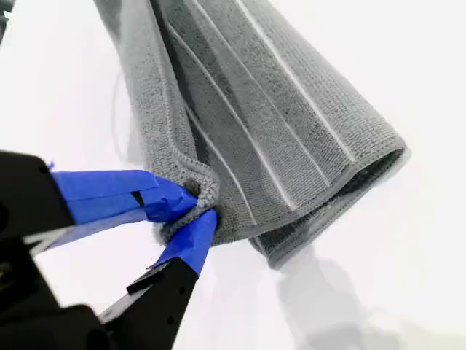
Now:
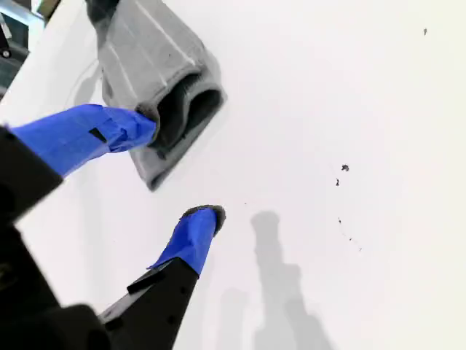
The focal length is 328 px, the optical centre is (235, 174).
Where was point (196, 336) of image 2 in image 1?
[316, 320]
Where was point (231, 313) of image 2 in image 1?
[361, 297]
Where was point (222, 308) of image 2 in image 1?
[347, 291]
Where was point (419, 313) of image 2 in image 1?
out of view
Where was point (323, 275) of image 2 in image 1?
out of view
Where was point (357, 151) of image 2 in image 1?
out of view
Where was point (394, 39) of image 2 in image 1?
out of view
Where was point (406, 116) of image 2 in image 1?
out of view
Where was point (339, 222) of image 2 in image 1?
out of view
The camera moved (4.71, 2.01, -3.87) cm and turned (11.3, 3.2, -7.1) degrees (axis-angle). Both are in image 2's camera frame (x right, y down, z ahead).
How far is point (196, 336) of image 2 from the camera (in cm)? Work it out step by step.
In image 1: (316, 320)
Lens distortion: small
With the camera's turn undone = (316, 320) rotated by (-11.3, -3.2, 7.1) degrees = (280, 413)
Shift in x = 280 - 196 = 84 px
Pixels from centre = 280 - 235 = 45 px
Depth = (focal length · move right - pixels from centre · move ahead) / shift = (328 · 4.71 - 45 · (-3.87)) / 84 = (1544.88 - (-174.15)) / 84 = 1719.03 / 84 = 20.5 cm
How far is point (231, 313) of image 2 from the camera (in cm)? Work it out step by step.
In image 1: (361, 297)
Lens distortion: small
With the camera's turn undone = (361, 297) rotated by (-11.3, -3.2, 7.1) degrees = (331, 390)
Shift in x = 331 - 231 = 100 px
Pixels from centre = 331 - 235 = 96 px
Depth = (focal length · move right - pixels from centre · move ahead) / shift = (328 · 4.71 - 96 · (-3.87)) / 100 = (1544.88 - (-371.52)) / 100 = 1916.4 / 100 = 19.2 cm
